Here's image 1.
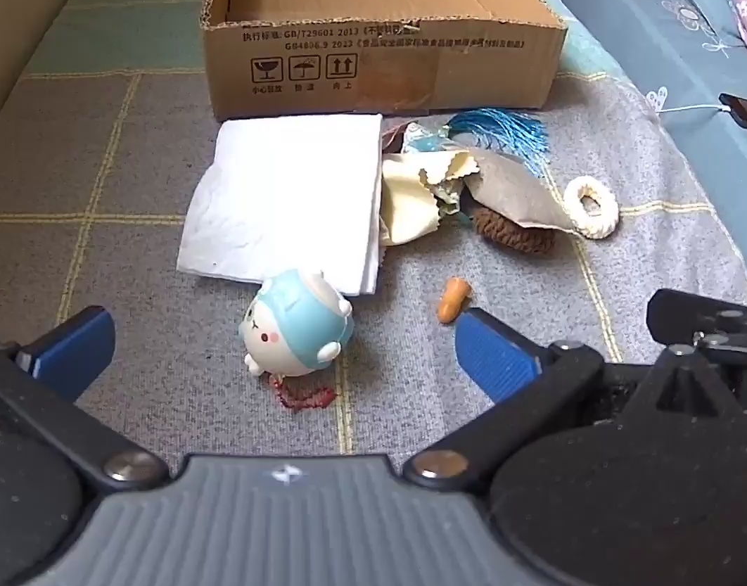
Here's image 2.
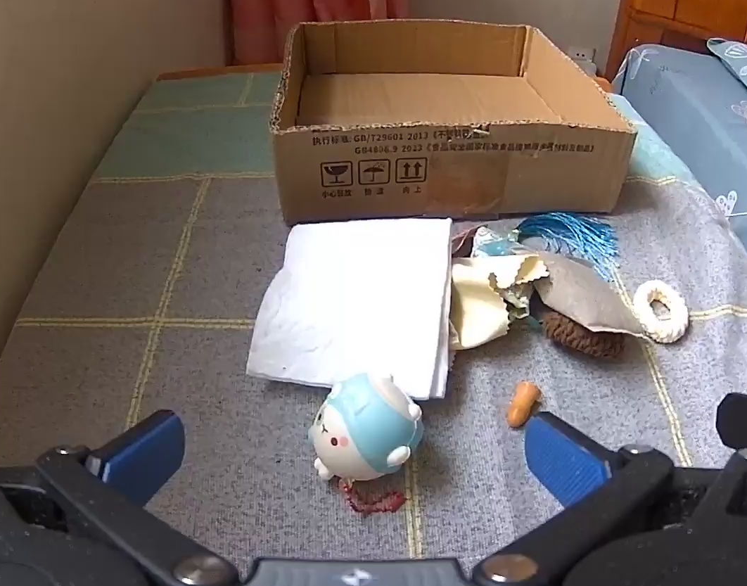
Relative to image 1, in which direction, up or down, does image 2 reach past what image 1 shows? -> Up.
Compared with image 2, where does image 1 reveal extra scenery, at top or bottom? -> Bottom.
